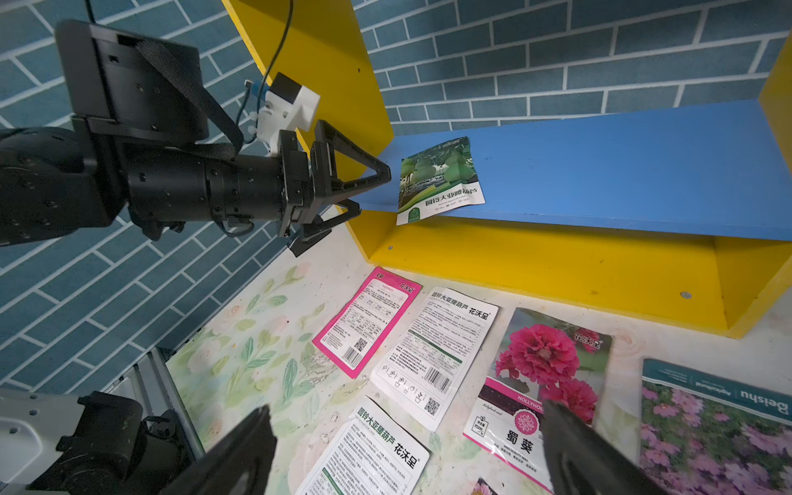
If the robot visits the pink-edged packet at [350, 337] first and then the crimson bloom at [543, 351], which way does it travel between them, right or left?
right

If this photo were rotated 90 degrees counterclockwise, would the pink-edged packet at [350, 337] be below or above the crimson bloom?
below

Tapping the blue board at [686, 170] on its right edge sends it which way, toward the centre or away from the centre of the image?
toward the centre

